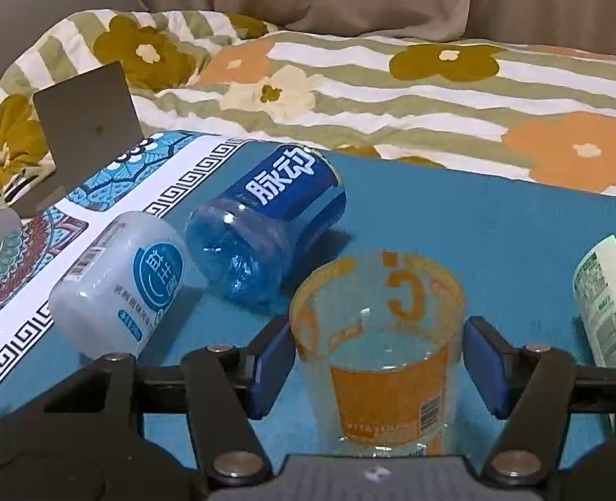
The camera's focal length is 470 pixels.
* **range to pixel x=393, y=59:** 104.2 cm
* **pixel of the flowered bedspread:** x=431, y=90
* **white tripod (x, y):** can't see any white tripod
